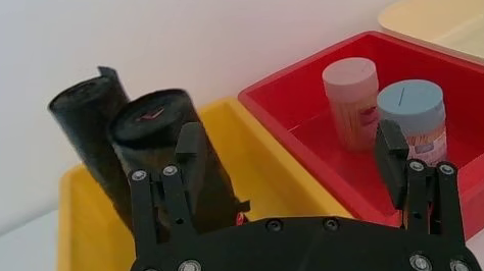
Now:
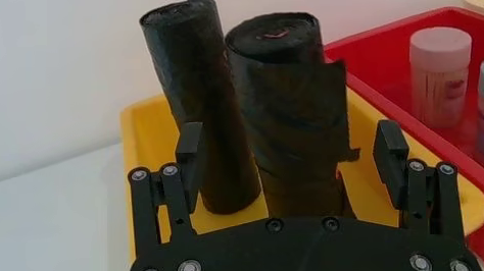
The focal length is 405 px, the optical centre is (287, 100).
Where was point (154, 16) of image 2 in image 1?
[61, 100]
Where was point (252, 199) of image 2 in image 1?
hidden
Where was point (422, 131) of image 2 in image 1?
[322, 171]
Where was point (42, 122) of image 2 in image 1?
out of view
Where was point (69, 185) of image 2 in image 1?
[25, 252]
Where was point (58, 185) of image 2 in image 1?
[14, 253]
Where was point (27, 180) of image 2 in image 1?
out of view
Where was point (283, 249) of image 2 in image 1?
on the gripper
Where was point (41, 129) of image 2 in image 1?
out of view
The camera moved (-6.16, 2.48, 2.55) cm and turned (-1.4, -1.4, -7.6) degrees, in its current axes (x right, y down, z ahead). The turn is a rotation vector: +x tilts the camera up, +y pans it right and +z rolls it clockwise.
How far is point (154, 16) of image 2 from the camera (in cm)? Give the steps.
Match in image 1: (61, 100)
Lens distortion: small
Corrected for the turn = (61, 100) rotated by (1.4, 1.4, 7.6) degrees = (76, 61)
Disparity in x = 76 − 154 = -78 px
Pixels from centre = 76 − 287 = -211 px
Depth = (focal length × move right − pixels from centre × move ahead) ÷ disparity = (405 × (-6.16) − (-211) × 2.55) ÷ (-78) = (-2494.8 − (-538.05)) ÷ (-78) = -1956.75 ÷ (-78) = 25.1 cm
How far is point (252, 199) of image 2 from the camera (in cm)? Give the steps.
Match in image 1: hidden, so can't triangulate
Estimated depth ≈ 31.8 cm
